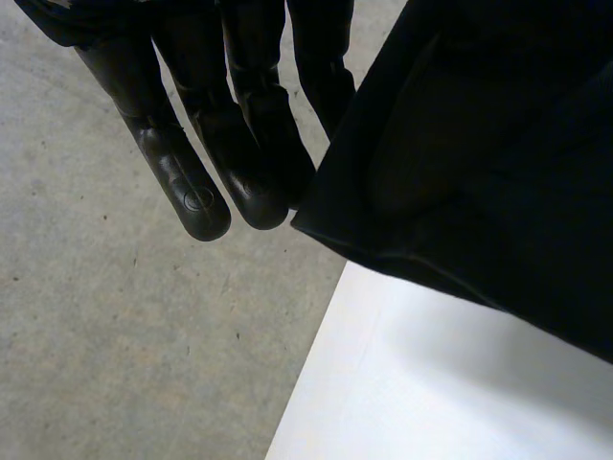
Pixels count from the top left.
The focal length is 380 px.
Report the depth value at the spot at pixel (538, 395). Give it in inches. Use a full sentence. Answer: Looking through the camera, the spot at pixel (538, 395) is about 6.6 inches away.
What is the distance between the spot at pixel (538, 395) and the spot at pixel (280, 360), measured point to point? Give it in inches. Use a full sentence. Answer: The spot at pixel (280, 360) lies at a distance from the spot at pixel (538, 395) of about 15.2 inches.
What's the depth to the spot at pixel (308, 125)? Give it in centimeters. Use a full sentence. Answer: Measured from the camera, the spot at pixel (308, 125) is 54.5 centimeters away.
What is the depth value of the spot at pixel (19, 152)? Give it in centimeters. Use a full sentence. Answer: The camera is separated from the spot at pixel (19, 152) by 45.9 centimeters.
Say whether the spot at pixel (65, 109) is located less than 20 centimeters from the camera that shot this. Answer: no
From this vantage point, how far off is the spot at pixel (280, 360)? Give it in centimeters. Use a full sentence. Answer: The spot at pixel (280, 360) has a depth from the camera of 51.3 centimeters.
